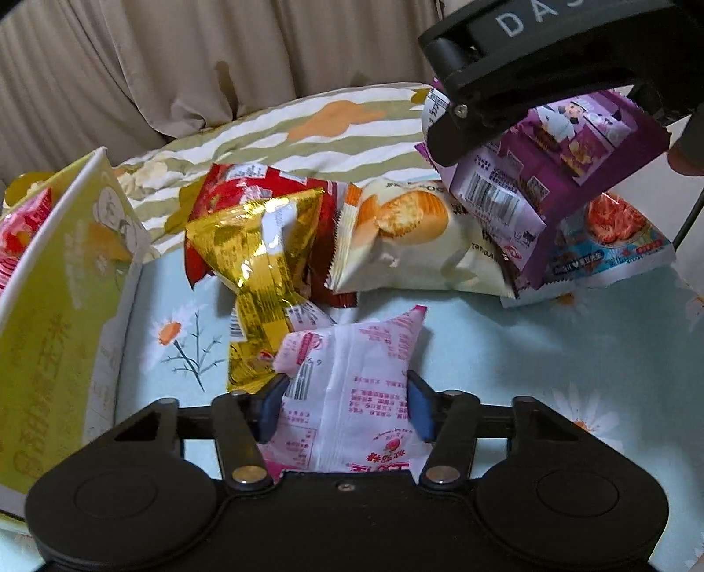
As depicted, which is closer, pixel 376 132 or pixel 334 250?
pixel 334 250

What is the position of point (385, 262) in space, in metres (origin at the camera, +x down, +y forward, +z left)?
(-0.025, 0.183, -0.021)

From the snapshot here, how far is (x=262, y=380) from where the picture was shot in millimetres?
172

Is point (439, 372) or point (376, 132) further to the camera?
point (376, 132)

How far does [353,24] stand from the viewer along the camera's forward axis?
922 millimetres

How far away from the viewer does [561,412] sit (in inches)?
5.78

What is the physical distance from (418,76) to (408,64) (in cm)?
7.8

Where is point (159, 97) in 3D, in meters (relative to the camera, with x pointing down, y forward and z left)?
(-0.779, 0.889, 0.699)

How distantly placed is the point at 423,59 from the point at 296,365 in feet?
4.90

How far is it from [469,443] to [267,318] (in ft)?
0.36

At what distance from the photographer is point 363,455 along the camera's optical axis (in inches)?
4.78

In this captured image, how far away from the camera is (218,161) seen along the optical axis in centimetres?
81.9

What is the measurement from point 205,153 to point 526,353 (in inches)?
40.40

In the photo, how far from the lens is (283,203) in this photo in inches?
6.86

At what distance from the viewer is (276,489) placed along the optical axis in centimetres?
5.8

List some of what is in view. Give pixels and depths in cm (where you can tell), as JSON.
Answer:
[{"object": "red packet", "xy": [247, 188], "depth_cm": 19.3}, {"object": "gold foil packet", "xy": [260, 263], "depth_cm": 15.3}, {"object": "purple snack bag", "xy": [541, 175], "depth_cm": 10.8}, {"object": "yellow-green box", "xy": [57, 308]}, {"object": "cream biscuit packet", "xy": [408, 237], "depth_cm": 17.3}, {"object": "pink packet", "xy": [352, 387], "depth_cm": 12.6}]

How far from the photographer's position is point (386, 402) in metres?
0.12

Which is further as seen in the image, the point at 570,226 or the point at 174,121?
the point at 174,121
